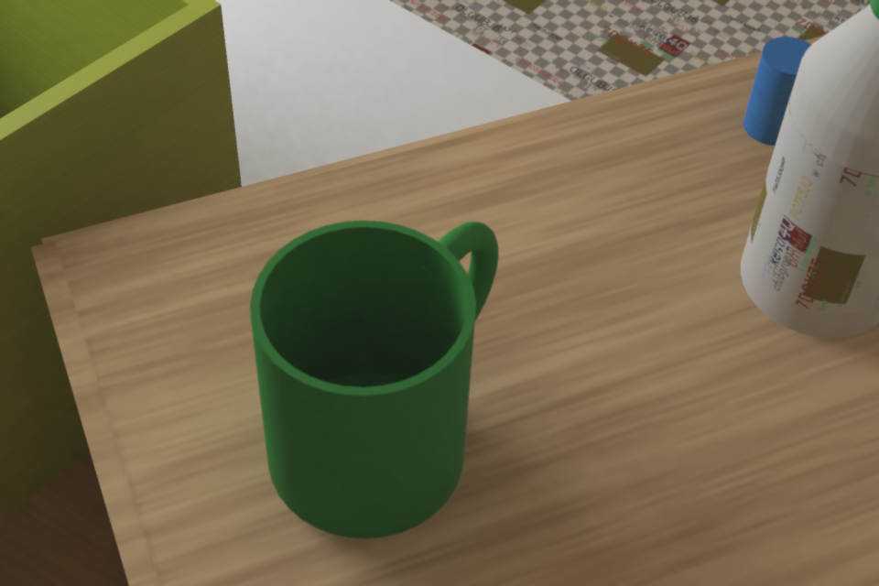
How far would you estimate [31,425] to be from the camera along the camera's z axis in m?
0.662

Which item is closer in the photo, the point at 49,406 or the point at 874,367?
the point at 874,367

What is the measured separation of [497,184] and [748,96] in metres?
0.129

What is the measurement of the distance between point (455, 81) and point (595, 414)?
0.433 m

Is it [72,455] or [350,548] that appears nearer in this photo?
[350,548]

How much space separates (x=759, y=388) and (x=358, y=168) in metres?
0.190

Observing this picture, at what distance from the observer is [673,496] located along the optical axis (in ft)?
1.607

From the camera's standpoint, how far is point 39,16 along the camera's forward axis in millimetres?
712

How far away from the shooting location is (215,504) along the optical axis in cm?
48.2

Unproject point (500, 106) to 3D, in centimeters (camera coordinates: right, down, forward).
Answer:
(3.9, -11.9, 88.7)

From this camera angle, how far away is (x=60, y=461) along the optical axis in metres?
0.697

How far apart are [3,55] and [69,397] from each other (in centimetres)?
21.9

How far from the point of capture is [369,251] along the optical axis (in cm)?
46.2

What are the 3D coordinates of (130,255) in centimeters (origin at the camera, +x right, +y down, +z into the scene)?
(-12.3, -1.5, 55.4)

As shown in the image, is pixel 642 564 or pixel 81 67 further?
pixel 81 67

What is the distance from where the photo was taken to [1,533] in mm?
680

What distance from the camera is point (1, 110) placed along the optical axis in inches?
32.48

